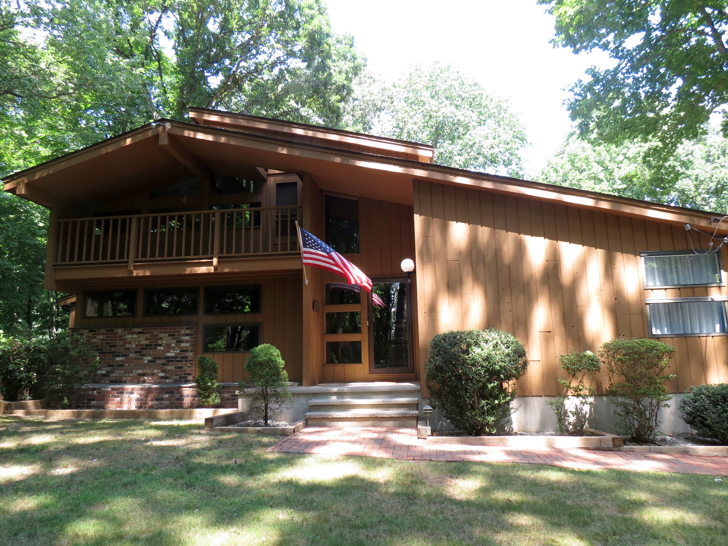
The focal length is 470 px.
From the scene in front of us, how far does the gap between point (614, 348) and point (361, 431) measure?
4.09 meters

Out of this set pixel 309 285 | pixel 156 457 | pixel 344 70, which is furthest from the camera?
pixel 344 70

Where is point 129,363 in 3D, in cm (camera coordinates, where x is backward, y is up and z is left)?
(-1090, -207, 538)

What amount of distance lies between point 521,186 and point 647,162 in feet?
30.3

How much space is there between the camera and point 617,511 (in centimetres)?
385

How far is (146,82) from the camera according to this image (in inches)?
728

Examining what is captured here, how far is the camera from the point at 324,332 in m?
10.3

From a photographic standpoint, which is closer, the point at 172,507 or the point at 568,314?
the point at 172,507

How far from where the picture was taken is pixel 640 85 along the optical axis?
12938 mm

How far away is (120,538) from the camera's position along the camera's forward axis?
133 inches

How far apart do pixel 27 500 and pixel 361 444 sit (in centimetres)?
373

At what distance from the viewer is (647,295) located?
7617 millimetres

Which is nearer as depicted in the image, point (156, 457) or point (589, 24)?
point (156, 457)

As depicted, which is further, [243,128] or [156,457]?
[243,128]

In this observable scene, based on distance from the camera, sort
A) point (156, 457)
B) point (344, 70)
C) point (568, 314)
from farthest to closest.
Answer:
point (344, 70) > point (568, 314) > point (156, 457)

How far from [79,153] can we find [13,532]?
8.15 metres

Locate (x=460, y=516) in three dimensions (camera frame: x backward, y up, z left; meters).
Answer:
(-3.79, -1.94, -0.77)

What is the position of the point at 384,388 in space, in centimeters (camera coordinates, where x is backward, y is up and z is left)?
(-848, -207, -37)

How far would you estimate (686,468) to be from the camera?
17.1 ft

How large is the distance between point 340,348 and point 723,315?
6789 mm

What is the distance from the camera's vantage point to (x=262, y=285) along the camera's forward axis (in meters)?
11.1

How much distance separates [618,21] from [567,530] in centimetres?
1311

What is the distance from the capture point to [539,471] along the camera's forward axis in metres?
4.98
